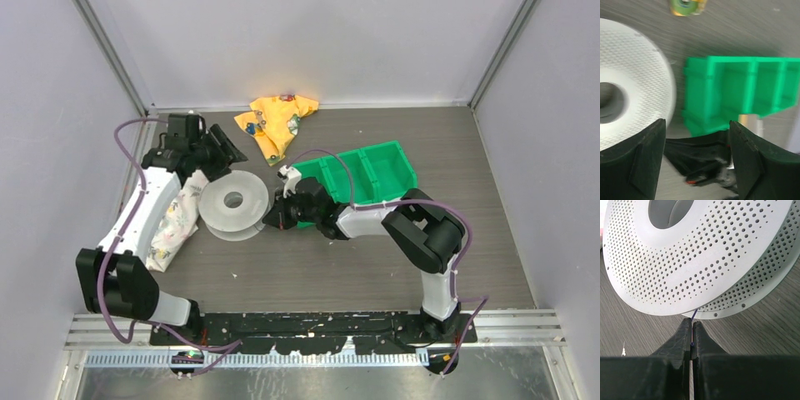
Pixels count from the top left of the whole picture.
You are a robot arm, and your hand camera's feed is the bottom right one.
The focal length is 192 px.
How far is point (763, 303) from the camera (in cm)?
16.9
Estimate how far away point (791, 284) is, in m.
0.158
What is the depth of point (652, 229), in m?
0.161
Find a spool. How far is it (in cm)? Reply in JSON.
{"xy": [710, 251], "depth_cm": 12.7}
